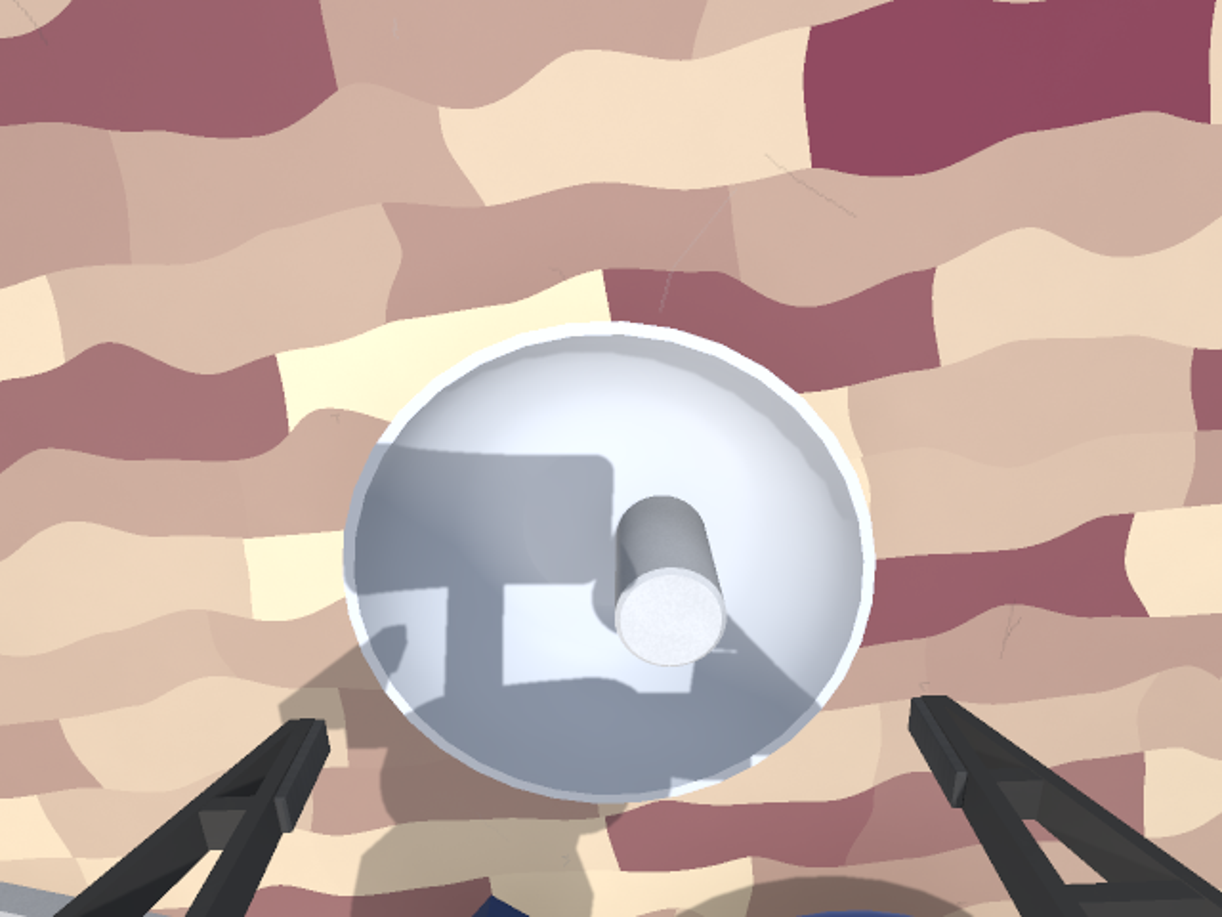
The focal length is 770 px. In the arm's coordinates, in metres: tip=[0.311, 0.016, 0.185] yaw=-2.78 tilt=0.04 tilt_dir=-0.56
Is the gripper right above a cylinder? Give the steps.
Cylinder: pixel (667, 583)
Where the gripper would land: (620, 454)
Offset right in the picture: about 0.011 m
Offset up in the picture: about -0.016 m
Picture right, in the arm's axes = (cos(yaw), sin(yaw)) = (cos(-2.78), sin(-2.78)) = (-0.935, -0.354)
Picture up, in the arm's axes = (-sin(yaw), cos(yaw)) = (0.354, -0.935)
Move = offset right * picture right + offset up * picture up = 0.011 * (-0.935, -0.354) + (-0.016) * (0.354, -0.935) = (-0.016, 0.011) m
New position = tip + move = (0.311, 0.016) + (-0.016, 0.011) = (0.295, 0.027) m
Distance to move = sqrt((-0.016)^2 + 0.011^2) = 0.019 m
Lined up (within 0.02 m)? 0.019 < 0.02, so yes
